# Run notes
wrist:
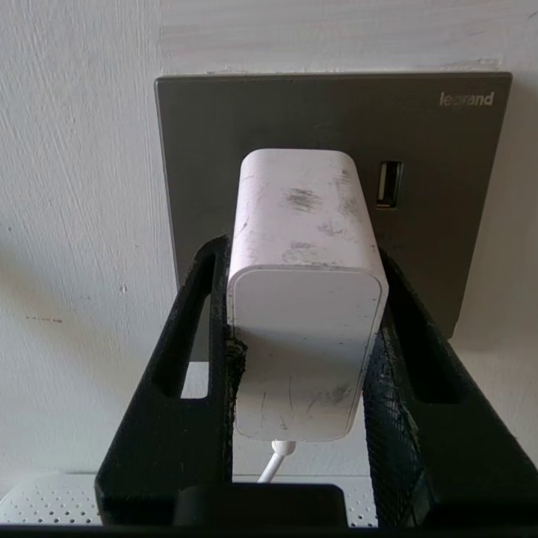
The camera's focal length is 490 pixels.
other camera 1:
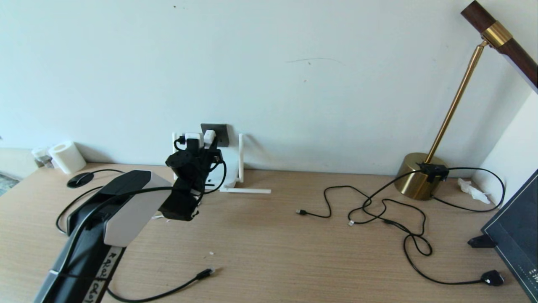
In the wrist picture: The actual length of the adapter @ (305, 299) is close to 6.9 cm.
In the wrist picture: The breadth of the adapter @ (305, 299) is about 2.9 cm.
